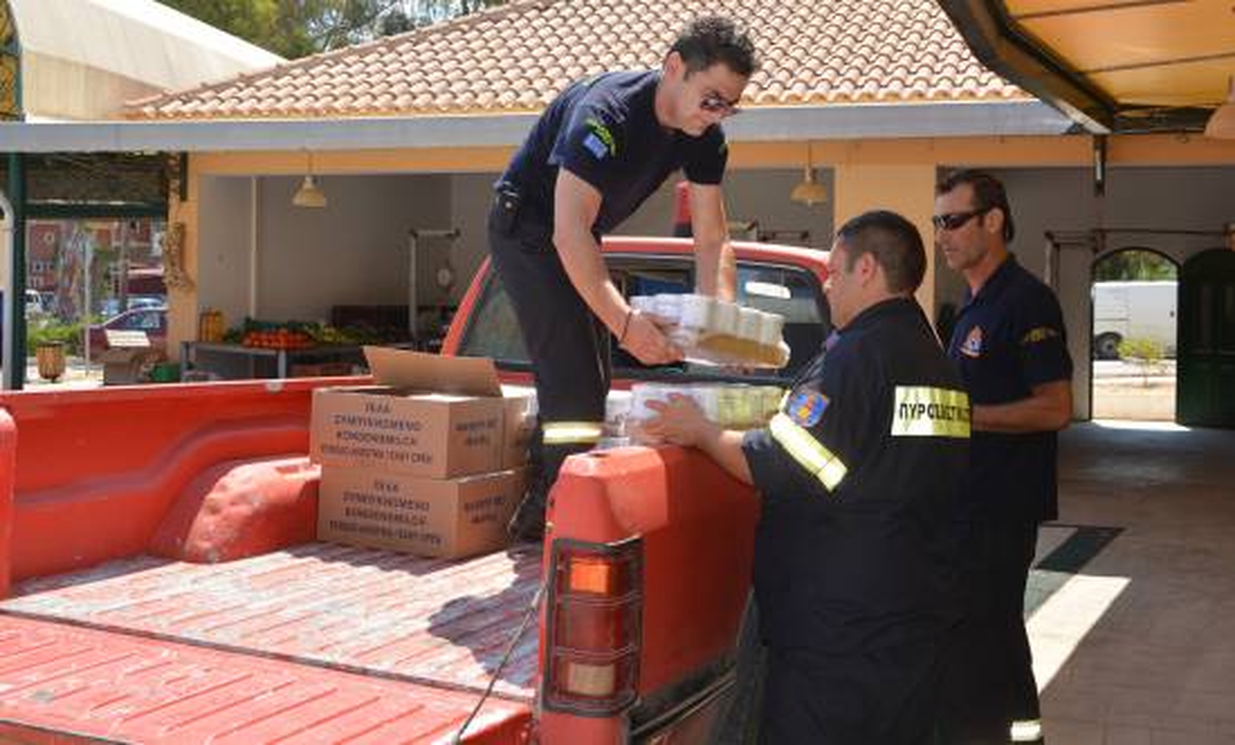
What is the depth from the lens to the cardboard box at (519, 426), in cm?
391.9
